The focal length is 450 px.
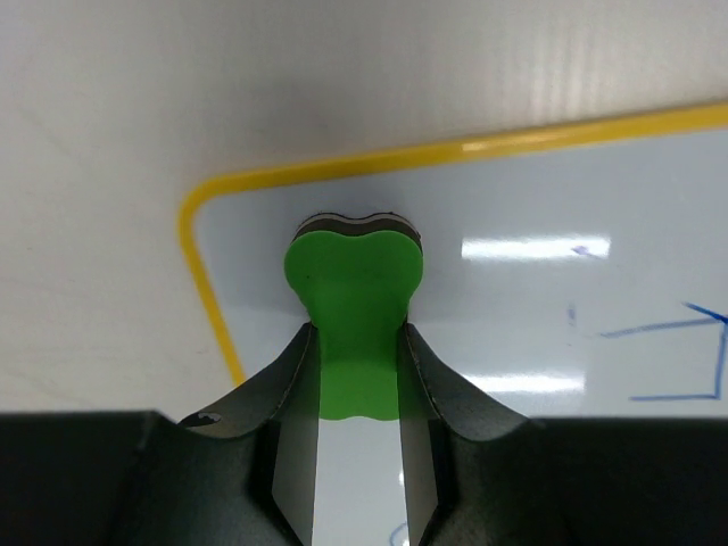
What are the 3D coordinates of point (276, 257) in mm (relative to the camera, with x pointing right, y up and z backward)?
(-31, 8, -154)

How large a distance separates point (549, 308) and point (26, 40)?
0.600 ft

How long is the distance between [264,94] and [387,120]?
0.121 ft

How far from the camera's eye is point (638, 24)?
0.112m

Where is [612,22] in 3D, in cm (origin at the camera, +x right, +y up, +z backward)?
(6.3, 6.6, -11.3)

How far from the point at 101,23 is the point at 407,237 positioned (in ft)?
0.349

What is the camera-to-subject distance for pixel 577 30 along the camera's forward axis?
0.114 meters

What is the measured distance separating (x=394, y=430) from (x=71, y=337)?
0.459ft

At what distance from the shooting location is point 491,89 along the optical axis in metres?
0.123

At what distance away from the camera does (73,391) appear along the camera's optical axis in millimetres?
200

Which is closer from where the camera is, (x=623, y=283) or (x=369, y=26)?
(x=369, y=26)

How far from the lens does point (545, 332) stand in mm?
156

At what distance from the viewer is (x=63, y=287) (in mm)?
172

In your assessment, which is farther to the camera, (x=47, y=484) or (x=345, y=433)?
(x=345, y=433)

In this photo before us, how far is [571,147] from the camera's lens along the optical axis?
12.7cm

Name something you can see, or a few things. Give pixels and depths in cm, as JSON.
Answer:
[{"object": "eraser", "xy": [354, 273], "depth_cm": 12.9}]

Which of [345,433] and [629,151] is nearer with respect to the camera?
[629,151]

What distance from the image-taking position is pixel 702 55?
114mm
